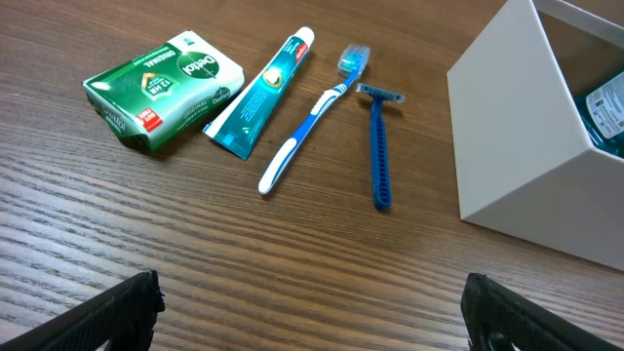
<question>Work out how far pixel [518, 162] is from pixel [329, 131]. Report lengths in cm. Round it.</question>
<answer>14 cm</answer>
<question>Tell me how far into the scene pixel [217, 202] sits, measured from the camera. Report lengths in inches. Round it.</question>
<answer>Pixel [217, 202] sits about 8 in away.</answer>
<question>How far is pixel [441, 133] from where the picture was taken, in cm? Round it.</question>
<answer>Around 30 cm.</answer>
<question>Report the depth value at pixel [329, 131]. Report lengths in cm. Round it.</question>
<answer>About 26 cm.</answer>
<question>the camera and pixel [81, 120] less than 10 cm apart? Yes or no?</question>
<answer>No.</answer>
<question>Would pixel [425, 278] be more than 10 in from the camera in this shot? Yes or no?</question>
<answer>No.</answer>
